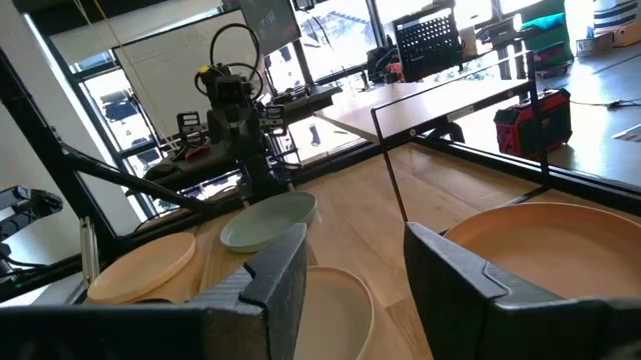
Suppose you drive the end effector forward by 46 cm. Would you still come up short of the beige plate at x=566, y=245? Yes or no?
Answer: no
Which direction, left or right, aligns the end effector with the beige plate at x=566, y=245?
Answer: right
